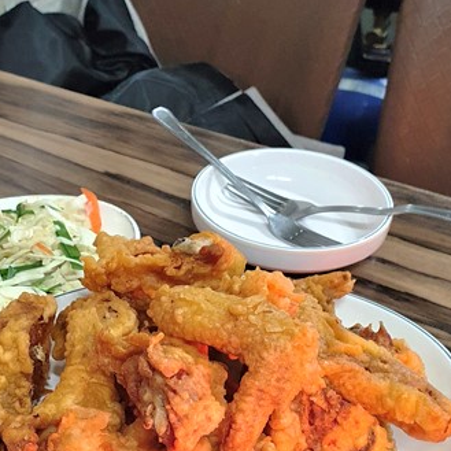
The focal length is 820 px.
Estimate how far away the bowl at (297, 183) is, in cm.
60.4
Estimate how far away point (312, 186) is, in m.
0.595
